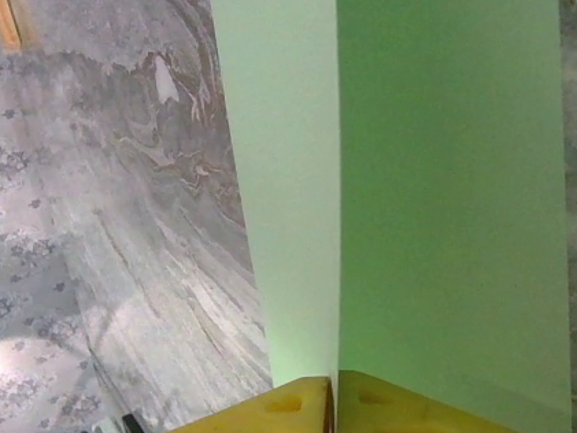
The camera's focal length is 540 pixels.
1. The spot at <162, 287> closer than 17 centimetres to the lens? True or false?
False
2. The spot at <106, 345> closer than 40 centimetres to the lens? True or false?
False
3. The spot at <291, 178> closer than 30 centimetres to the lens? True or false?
True
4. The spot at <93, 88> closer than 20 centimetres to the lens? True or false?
False
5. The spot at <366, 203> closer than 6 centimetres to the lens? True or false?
False
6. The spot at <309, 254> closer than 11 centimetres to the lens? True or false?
False
